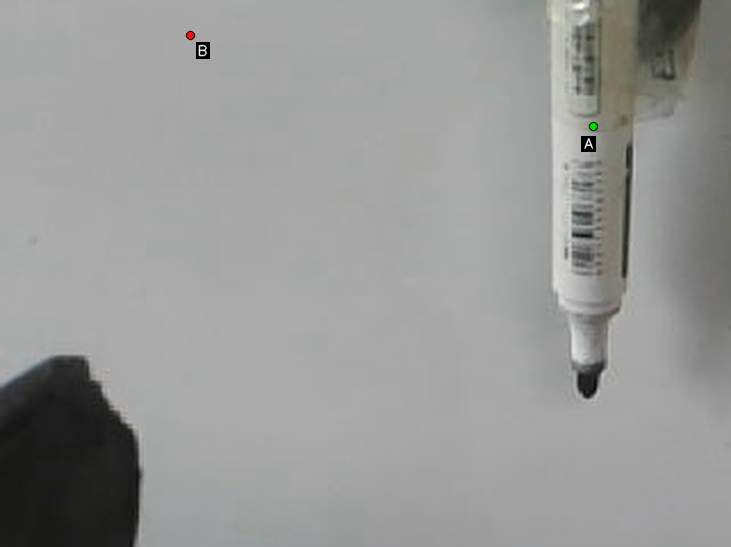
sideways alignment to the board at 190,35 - left: 6 centimetres
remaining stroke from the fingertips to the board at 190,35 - 13 centimetres
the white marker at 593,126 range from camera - 20 centimetres
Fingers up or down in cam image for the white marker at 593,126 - up
